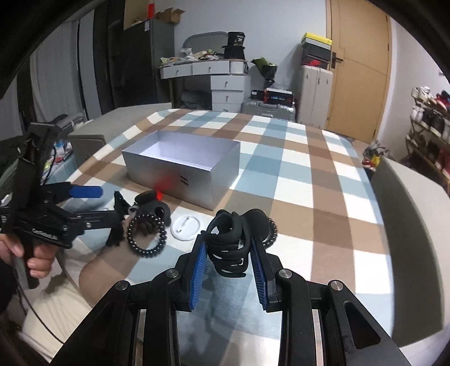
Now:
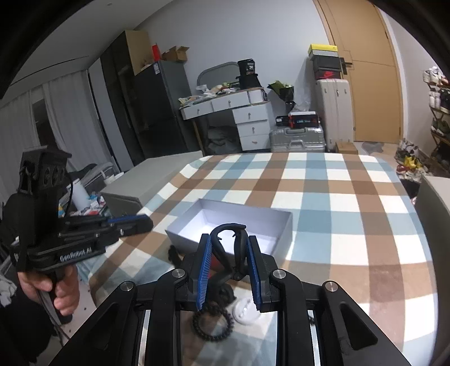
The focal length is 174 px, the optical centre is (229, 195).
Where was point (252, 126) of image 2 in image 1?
[227, 95]
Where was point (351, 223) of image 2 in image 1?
[300, 173]
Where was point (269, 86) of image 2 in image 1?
[252, 61]
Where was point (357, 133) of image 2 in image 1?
[330, 124]
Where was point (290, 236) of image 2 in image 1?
[236, 170]
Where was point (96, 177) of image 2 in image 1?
[65, 127]
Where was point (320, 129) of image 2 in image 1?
[292, 108]
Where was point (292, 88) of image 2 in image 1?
[275, 67]
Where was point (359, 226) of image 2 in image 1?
[308, 177]
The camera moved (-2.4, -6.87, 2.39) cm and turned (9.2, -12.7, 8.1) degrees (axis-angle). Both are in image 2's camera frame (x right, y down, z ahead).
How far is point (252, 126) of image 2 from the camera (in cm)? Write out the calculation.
Match in image 1: (227, 95)
Lens distortion: too large to triangulate
Depth ~ 162.6 cm
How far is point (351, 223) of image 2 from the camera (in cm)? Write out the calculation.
Match in image 1: (300, 173)
Lens distortion: too large to triangulate
Depth ~ 25.5 cm
